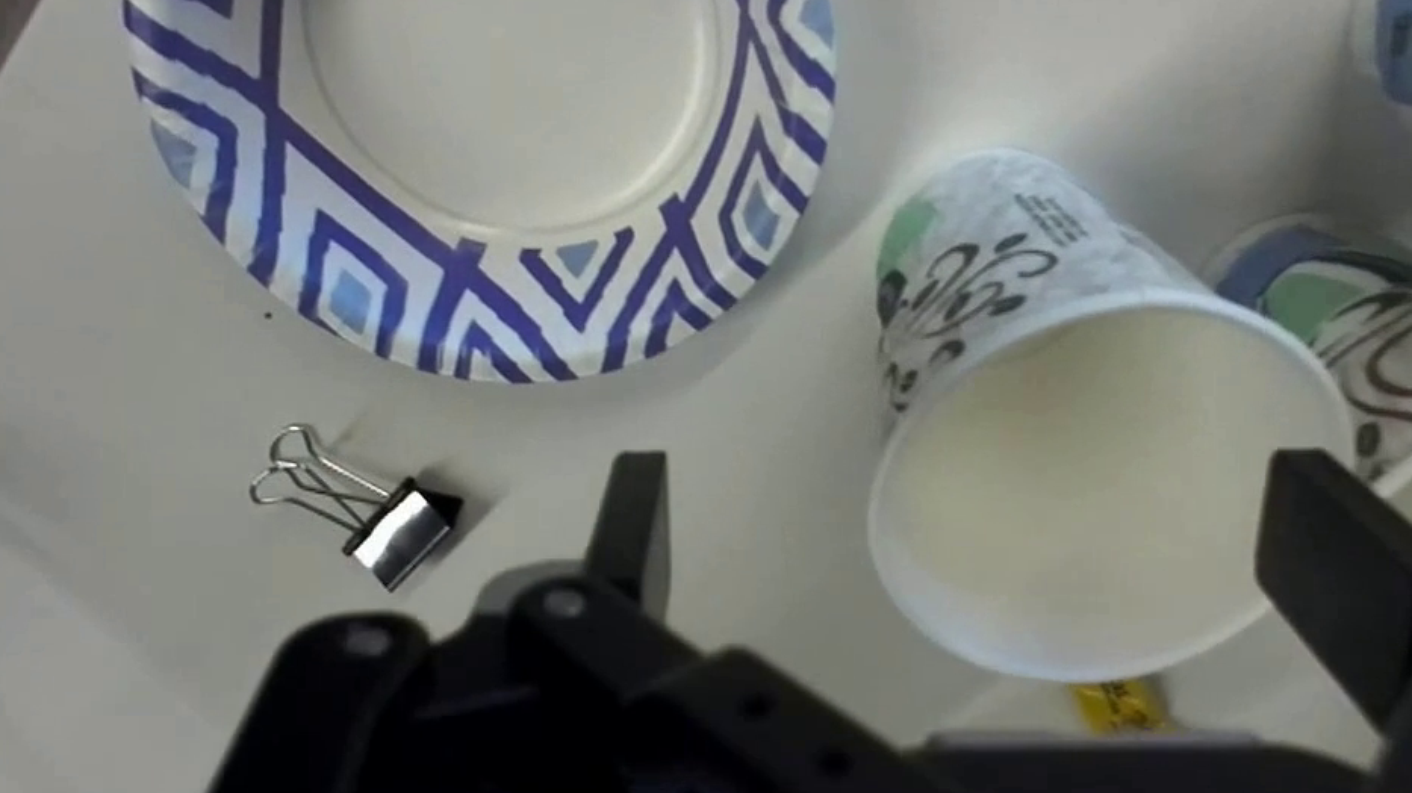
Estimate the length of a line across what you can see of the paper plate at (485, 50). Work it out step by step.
True size: about 14.8 cm
Edges: (136, 88), (834, 88)
Size in the image = 834 - 136 = 698 px
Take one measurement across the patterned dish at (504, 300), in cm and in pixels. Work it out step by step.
True size: about 14.8 cm
Edges: (136, 88), (834, 88)
Size in the image = 834 - 136 = 698 px
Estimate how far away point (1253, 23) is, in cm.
27.3
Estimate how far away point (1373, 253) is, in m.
0.271
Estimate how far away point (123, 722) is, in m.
0.382
